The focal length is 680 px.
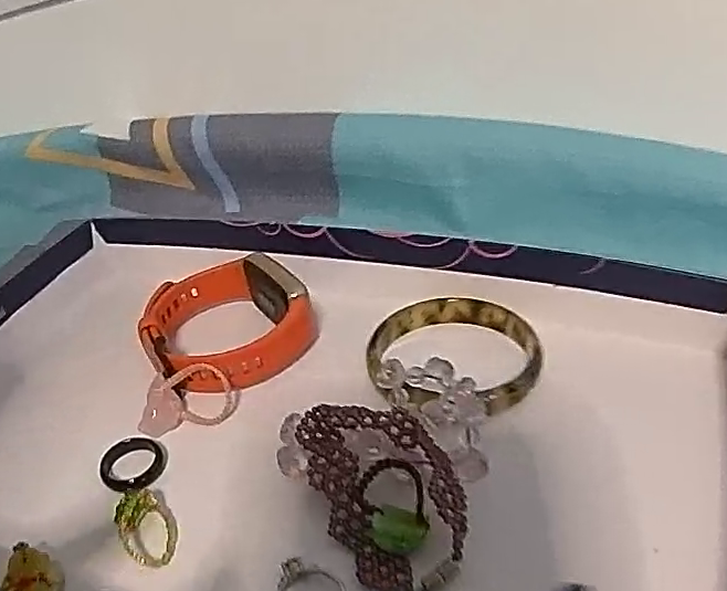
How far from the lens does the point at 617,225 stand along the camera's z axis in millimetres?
314

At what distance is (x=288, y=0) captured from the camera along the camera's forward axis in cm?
34.5

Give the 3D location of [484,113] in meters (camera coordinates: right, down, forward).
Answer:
(0.062, -0.096, 0.339)

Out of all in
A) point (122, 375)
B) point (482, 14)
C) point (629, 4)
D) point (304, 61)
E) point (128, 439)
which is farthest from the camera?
point (304, 61)

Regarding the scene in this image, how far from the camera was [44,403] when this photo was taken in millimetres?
242

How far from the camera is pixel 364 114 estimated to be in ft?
1.18

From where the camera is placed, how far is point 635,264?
23.2cm

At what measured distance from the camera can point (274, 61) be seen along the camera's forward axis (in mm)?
368

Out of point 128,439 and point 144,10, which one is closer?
point 128,439

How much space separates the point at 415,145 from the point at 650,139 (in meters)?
0.12

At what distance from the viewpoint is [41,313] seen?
0.937ft

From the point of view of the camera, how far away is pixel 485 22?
1.031 feet

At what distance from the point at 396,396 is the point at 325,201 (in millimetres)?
187

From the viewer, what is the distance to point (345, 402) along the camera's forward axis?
226 millimetres

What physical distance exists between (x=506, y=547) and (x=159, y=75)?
1.143 feet

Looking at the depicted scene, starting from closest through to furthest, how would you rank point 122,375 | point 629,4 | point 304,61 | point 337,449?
point 337,449
point 122,375
point 629,4
point 304,61

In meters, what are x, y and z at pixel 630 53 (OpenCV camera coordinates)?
(0.126, -0.121, 0.294)

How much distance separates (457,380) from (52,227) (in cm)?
32.3

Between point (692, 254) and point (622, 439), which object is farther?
point (692, 254)

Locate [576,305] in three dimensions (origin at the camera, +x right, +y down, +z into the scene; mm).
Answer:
(79, 2, 246)

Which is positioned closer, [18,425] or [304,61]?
[18,425]

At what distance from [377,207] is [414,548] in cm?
22.6

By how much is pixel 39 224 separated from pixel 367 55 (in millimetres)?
244
